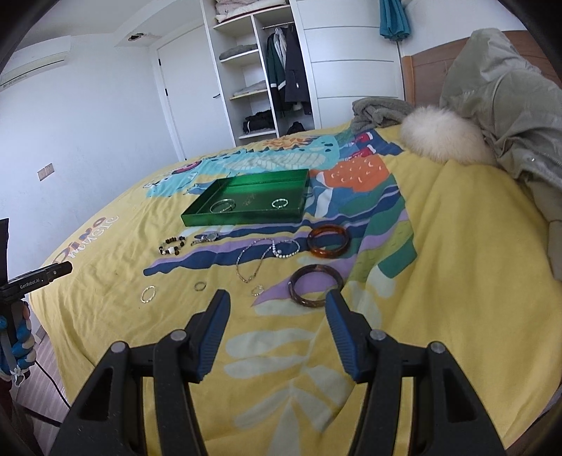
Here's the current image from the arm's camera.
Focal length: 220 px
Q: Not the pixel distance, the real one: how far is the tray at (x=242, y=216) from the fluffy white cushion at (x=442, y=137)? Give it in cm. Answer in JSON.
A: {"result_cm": 45.8}
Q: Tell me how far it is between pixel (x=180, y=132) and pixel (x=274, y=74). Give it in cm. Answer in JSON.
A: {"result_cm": 155.5}
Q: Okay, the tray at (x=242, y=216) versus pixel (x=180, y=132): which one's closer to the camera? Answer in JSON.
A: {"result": "tray at (x=242, y=216)"}
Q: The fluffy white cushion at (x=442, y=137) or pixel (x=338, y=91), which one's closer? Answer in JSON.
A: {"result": "fluffy white cushion at (x=442, y=137)"}
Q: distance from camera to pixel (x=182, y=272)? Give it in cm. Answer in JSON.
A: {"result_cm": 38.1}
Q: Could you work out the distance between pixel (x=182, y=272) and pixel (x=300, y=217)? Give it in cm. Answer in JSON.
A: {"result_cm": 25.8}
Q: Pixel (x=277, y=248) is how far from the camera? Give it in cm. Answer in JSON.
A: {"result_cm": 38.6}
